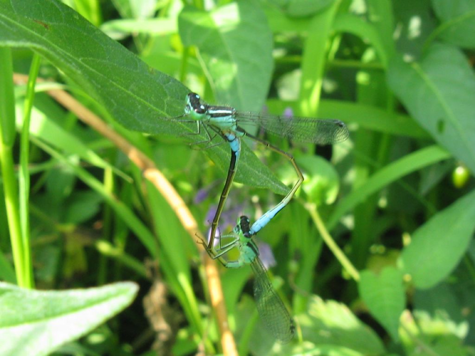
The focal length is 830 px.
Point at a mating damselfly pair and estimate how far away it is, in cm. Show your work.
Position in the image: (244, 229)
Opposite edges: (253, 113), (280, 341)
Size in pixels = sqrt((280 - 253)**2 + (341 - 113)**2) = 230 px
Real size ~ 3.7 cm
Depth = focal length * real size / size in pixels = 830 * 3.7 / 230 = 13.4 cm
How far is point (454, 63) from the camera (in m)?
0.163
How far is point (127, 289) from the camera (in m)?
0.087
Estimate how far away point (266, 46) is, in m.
0.137
